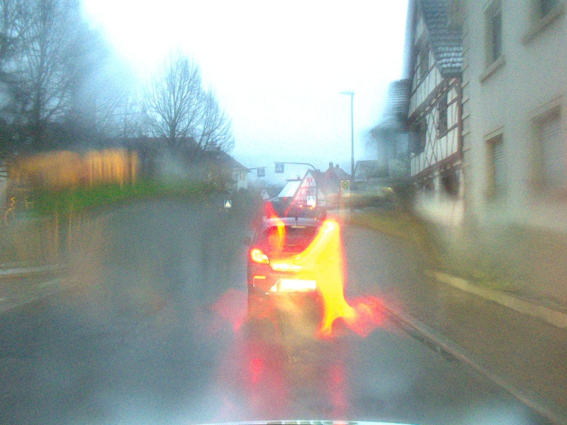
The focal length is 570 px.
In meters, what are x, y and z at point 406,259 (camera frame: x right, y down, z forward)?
(3.55, 1.28, 16.52)

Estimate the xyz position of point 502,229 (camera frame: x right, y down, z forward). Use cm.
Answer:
(434, 32, 1135)

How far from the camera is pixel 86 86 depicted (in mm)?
21155

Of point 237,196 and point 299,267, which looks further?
point 237,196

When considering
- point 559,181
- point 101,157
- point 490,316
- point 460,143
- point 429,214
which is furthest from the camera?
point 101,157

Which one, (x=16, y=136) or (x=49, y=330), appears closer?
(x=49, y=330)

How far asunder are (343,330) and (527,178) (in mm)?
4623

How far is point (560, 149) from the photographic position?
9.06 meters

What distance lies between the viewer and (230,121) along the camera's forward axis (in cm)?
3747

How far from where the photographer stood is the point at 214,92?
3876 cm

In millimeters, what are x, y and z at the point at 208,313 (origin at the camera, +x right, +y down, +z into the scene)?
(-1133, 1471, 8708)

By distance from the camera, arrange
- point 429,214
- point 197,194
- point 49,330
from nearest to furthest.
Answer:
point 49,330 < point 429,214 < point 197,194

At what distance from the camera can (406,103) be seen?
2249 cm

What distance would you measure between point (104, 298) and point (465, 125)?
932 cm

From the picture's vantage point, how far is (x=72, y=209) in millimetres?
28772

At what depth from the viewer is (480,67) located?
41.9 ft

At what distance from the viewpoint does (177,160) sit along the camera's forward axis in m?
35.8

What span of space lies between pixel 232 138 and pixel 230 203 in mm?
23204

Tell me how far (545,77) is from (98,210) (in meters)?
26.1

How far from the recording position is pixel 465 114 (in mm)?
13897

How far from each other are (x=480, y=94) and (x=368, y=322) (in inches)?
269

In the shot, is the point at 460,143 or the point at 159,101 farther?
the point at 159,101

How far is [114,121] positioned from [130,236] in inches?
183
